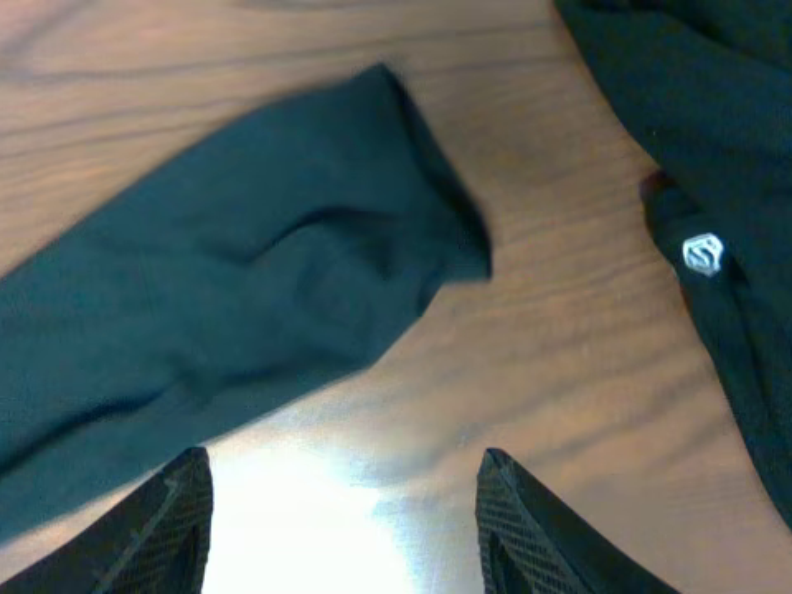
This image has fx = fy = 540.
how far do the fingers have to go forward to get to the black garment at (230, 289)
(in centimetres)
16.1cm
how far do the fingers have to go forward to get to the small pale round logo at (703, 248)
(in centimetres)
13.9cm
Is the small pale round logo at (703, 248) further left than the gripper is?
No
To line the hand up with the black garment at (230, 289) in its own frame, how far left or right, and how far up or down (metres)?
0.056m left and 0.033m down
